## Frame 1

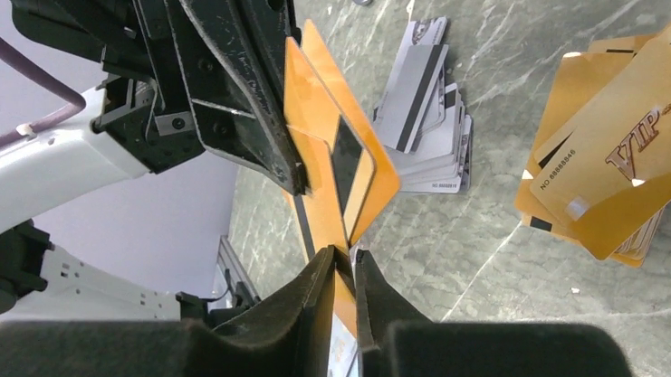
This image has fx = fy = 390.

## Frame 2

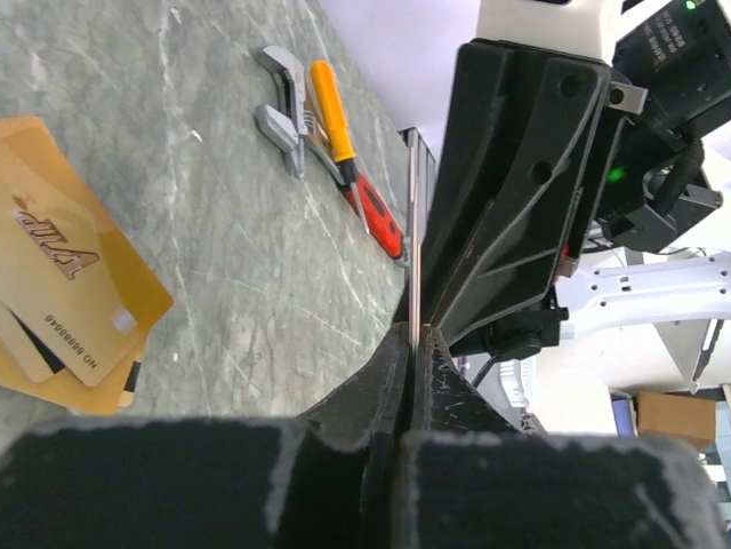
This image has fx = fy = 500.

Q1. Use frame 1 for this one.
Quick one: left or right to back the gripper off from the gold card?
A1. left

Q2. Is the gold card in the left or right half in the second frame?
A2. left

